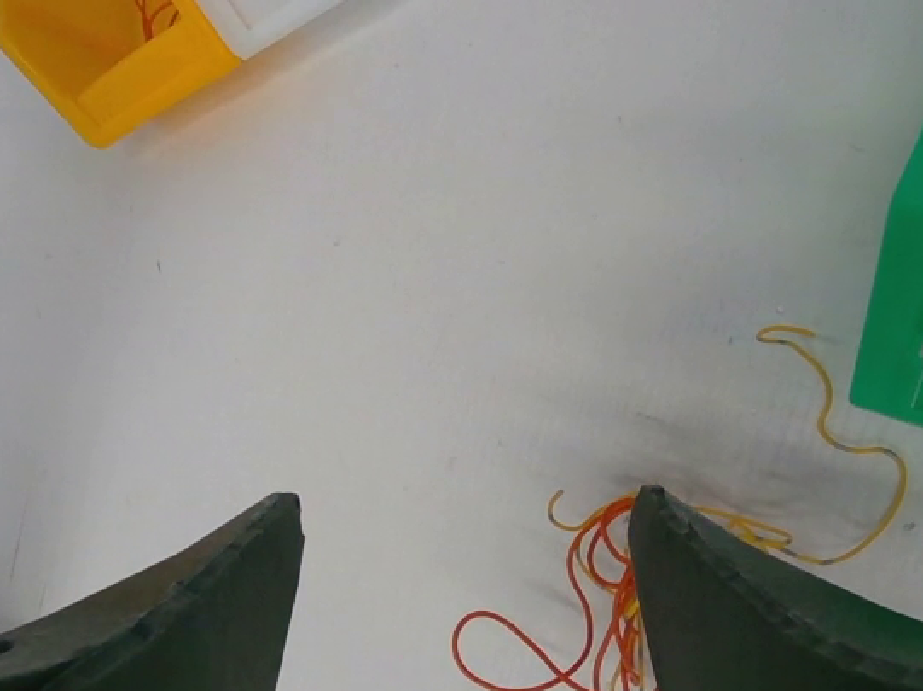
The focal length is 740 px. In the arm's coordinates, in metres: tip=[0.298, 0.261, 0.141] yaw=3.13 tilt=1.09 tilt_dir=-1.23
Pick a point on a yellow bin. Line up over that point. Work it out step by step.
Yellow bin: pixel (75, 55)
Spot straight below the gripper: (670, 498)
Offset right in the image ≈ -0.308 m
Offset up in the image ≈ 0.240 m
Image right, in the arm's axes = (cos(yaw), sin(yaw)) = (cos(3.13), sin(3.13)) = (-1.000, 0.012)
Image up, in the arm's axes = (-sin(yaw), cos(yaw)) = (-0.012, -1.000)
Move = offset right × image right + offset up × image up = -0.308 × (-1.000, 0.012) + 0.240 × (-0.012, -1.000) = (0.305, -0.244) m
Goal = tip + move = (0.298, 0.261) + (0.305, -0.244) = (0.603, 0.017) m
Length of the move = √(0.305² + (-0.244)²) = 0.391 m
Already lined up (within 0.02 m)? 0.391 ≥ 0.02, so no
